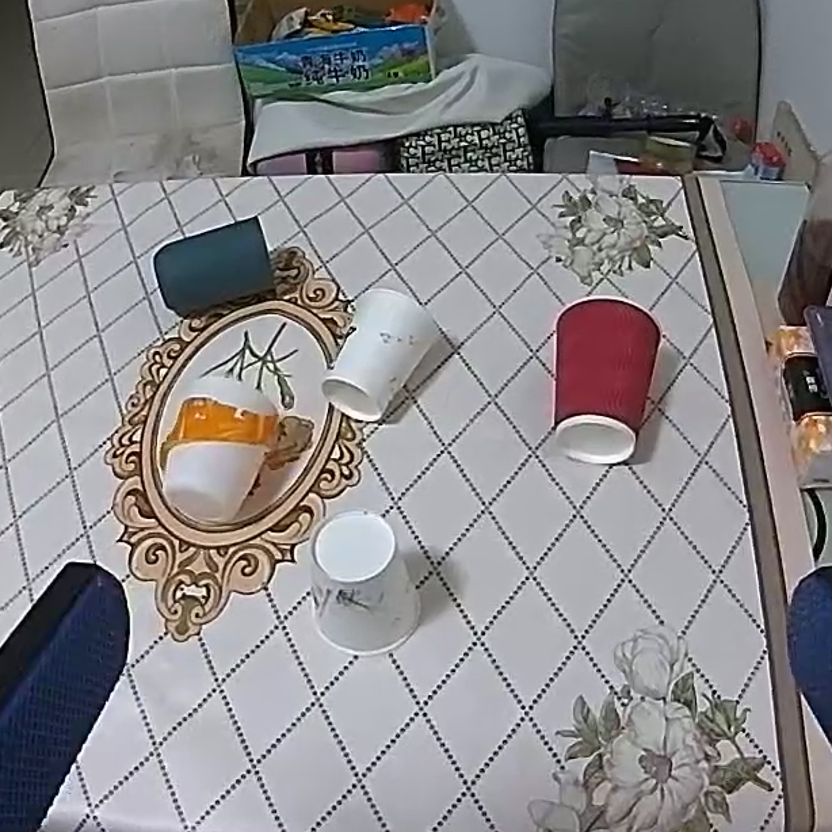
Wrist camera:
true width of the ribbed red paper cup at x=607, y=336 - 7 centimeters
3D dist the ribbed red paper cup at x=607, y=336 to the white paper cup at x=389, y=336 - 17 centimeters
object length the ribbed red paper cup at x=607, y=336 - 13 centimeters
